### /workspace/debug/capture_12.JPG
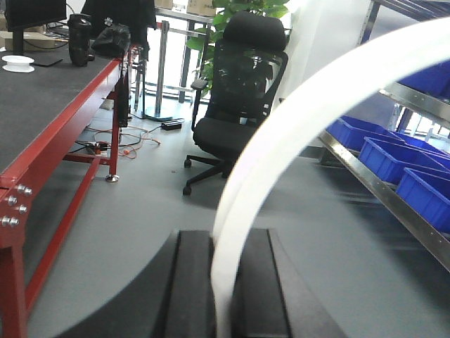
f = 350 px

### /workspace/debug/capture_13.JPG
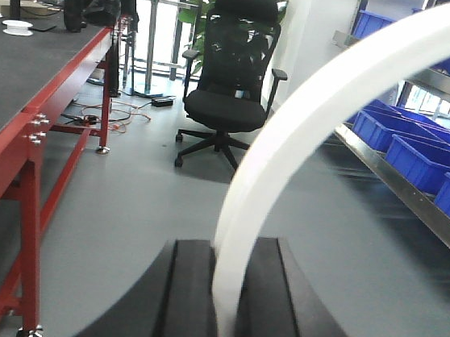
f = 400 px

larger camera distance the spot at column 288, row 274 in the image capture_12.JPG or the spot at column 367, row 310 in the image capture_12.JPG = the spot at column 367, row 310 in the image capture_12.JPG
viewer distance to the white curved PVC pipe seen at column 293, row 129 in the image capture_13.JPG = 0.08 m
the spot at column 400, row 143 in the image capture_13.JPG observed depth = 2.08 m
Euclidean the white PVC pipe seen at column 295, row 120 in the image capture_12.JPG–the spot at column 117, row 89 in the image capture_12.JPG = 1.86 m
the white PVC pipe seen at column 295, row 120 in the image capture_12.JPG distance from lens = 0.08 m
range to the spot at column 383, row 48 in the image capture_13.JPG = 0.08 m
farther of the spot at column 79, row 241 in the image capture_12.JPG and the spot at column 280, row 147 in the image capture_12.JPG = the spot at column 79, row 241 in the image capture_12.JPG
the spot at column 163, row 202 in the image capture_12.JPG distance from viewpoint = 2.01 m
